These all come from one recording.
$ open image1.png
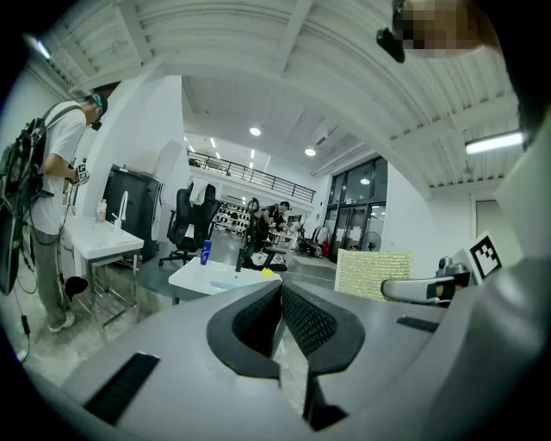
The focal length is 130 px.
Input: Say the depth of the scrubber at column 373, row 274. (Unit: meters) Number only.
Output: 0.17
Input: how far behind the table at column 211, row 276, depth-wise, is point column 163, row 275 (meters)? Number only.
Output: 0.38
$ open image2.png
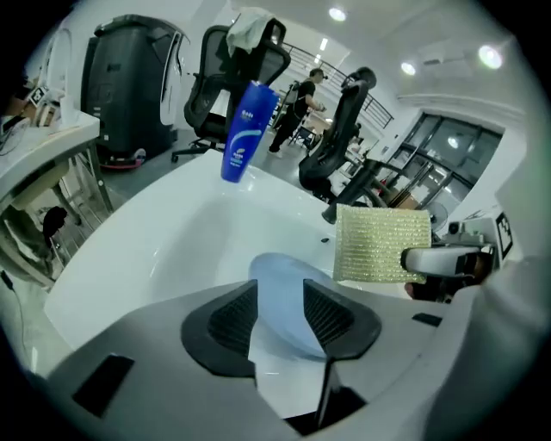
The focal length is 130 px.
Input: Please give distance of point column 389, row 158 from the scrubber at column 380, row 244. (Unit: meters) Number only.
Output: 6.43
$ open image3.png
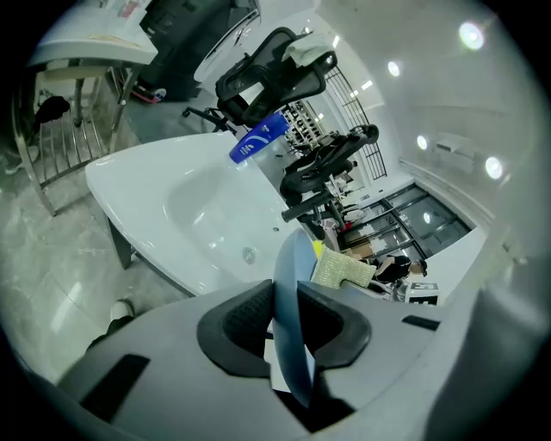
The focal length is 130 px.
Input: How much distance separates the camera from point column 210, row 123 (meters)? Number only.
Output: 1.08
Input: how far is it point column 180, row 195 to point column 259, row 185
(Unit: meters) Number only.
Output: 0.26
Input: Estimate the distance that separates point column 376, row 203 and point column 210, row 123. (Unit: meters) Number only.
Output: 6.50
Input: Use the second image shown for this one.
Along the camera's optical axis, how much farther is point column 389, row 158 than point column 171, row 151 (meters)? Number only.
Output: 3.16
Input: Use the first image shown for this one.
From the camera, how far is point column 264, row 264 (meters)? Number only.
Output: 1.36
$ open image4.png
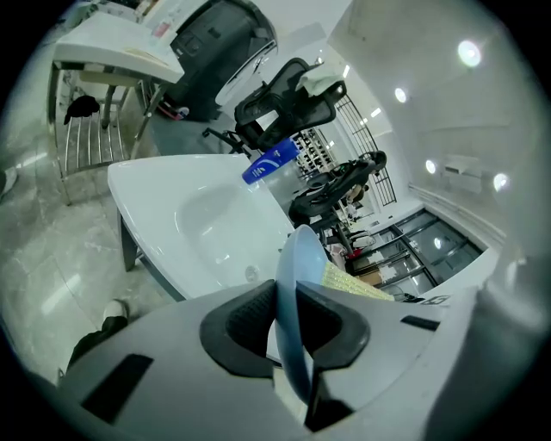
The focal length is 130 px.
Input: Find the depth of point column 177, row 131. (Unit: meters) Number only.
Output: 0.75
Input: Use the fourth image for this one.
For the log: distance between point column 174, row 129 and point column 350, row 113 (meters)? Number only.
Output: 6.35
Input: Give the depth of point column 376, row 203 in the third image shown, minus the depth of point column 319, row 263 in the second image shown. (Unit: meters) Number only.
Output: 4.72
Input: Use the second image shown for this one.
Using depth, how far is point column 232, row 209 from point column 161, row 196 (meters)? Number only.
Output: 0.11
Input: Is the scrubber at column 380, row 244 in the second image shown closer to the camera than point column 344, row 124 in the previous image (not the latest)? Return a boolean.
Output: true
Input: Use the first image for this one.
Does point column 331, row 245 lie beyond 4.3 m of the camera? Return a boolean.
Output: true
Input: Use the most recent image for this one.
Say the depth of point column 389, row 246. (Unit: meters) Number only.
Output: 4.10
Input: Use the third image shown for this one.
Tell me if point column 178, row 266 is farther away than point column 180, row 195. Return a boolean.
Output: false
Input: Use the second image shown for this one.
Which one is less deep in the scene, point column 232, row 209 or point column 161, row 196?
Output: point column 161, row 196
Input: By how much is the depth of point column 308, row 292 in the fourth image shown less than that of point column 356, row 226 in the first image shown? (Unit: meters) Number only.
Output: 4.59
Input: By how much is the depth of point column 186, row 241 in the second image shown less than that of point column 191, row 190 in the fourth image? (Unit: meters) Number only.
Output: 0.07
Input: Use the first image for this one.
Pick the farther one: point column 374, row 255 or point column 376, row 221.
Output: point column 376, row 221
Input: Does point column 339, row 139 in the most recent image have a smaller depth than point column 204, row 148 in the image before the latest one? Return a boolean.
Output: false
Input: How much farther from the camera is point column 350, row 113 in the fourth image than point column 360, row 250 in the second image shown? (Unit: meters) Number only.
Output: 4.04
